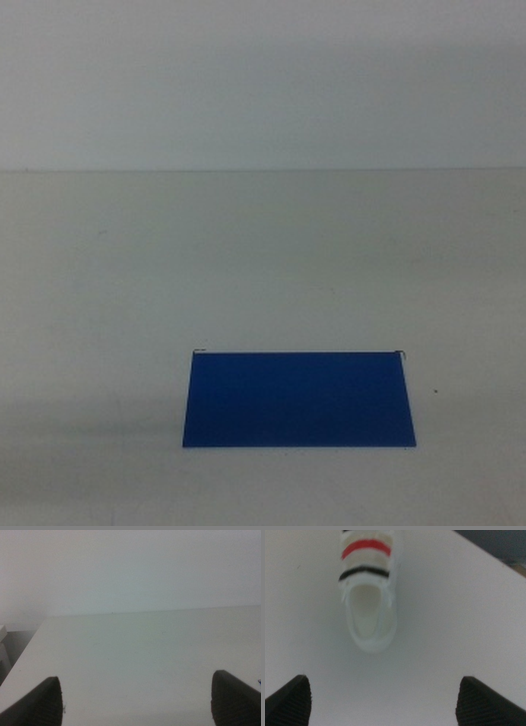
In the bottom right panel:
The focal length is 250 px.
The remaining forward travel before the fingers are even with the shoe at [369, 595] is 5.4 inches.
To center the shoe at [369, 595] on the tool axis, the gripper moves 0.3 inches to the left and 0.8 inches up.
